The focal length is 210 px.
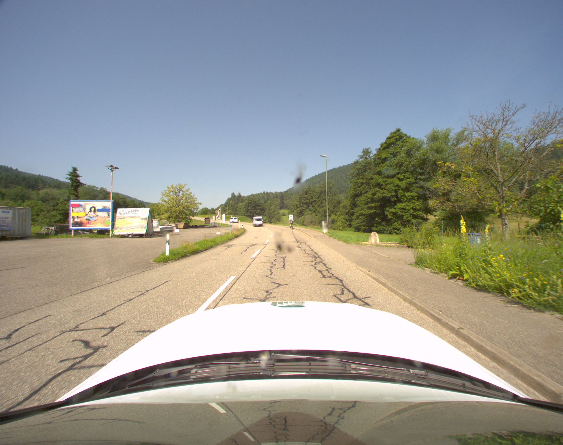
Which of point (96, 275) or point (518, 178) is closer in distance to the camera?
point (96, 275)

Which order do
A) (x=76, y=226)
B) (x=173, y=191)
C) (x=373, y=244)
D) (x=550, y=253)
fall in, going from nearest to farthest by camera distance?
1. (x=550, y=253)
2. (x=373, y=244)
3. (x=76, y=226)
4. (x=173, y=191)

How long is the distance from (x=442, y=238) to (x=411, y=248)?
865 mm

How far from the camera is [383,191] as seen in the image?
3889 centimetres

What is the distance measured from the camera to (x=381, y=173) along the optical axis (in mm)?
43320

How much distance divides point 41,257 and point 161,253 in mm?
4962

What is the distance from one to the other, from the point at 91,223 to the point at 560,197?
30.3m

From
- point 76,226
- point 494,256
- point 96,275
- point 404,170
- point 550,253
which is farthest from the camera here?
point 404,170

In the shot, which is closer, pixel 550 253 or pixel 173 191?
pixel 550 253

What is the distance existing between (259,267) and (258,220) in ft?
144

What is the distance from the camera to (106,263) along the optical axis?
857 cm

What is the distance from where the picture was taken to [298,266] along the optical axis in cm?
685

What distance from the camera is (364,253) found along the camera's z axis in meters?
8.63

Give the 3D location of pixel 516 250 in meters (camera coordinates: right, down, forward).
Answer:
(4.55, 0.57, 4.14)

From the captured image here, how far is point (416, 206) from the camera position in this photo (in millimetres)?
38737

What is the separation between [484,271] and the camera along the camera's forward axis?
170 inches

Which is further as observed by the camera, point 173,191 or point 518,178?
point 173,191

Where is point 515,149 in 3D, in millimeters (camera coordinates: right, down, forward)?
(11686, -3589, 10685)

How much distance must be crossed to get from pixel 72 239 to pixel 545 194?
30.5 metres

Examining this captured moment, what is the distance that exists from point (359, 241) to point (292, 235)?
8.32 meters

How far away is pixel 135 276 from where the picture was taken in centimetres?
661

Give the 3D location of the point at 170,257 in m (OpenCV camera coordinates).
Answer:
(-5.25, 1.63, 9.63)

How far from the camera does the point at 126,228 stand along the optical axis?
20.2m
